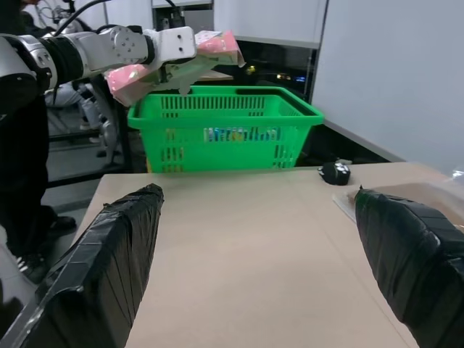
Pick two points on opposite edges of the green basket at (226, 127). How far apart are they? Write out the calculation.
Physical span ~ 36.9 cm
Edge pixels: (141, 130), (319, 124)
Apparent span = sqrt((319 - 141)**2 + (130 - 124)**2) = 178 px
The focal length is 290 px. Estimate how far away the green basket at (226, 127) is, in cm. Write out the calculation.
Distance = focal length * physical span / apparent span = 290 * 36.9 / 178 = 60.1 cm
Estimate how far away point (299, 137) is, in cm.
62.1
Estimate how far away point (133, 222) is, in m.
0.074
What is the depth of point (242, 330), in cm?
30.1
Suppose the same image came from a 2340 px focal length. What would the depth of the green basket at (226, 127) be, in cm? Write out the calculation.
Distance = focal length * physical span / apparent span = 2340 * 36.9 / 178 = 485.1 cm
